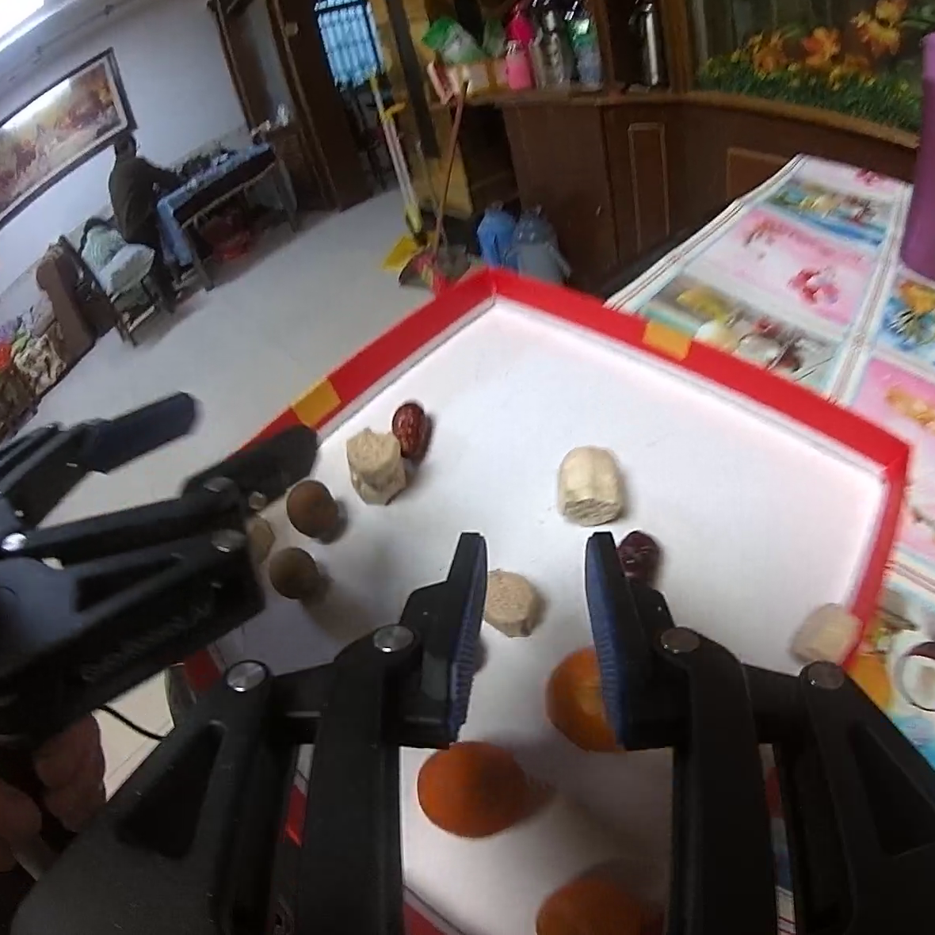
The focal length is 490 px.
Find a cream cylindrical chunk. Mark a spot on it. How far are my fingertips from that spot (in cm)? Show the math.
Where the fingertips would meet: pixel (536, 561), depth ≈ 12.9 cm
Cream cylindrical chunk: pixel (589, 491), depth ≈ 17.9 cm
Forward = object depth − fingertip depth = 17.9 − 12.9 = 5.0 cm
Right of the fingertips ≈ 2.0 cm
Down from the fingertips ≈ -1.3 cm
Straight-line distance = √(forward² + right² + down²) = √(5.0² + 2.0² + (-1.3)²) = 5.5 cm
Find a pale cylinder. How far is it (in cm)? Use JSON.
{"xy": [827, 630], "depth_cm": 13.3}
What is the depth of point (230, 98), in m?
3.221
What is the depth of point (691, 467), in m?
0.209
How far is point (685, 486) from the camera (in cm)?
20.3
